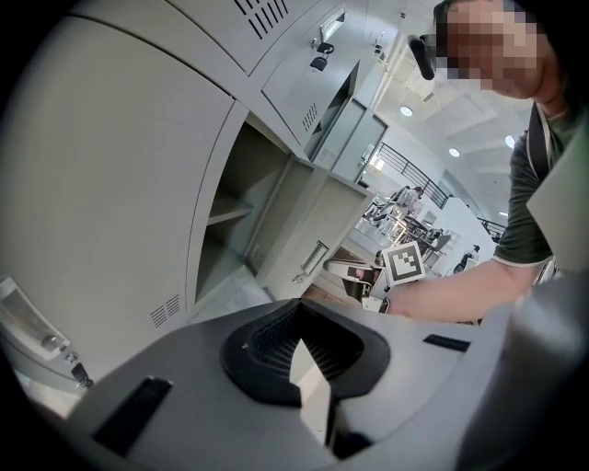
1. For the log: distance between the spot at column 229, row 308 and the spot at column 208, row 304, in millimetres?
Close to 68mm.
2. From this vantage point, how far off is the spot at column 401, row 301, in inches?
8.2in.
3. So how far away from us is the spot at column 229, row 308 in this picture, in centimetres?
Somewhere near 39.2cm.
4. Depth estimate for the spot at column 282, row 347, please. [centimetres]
8.0cm or so.
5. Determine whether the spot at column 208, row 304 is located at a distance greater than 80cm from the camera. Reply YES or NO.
NO
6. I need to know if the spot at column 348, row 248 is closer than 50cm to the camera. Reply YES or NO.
NO
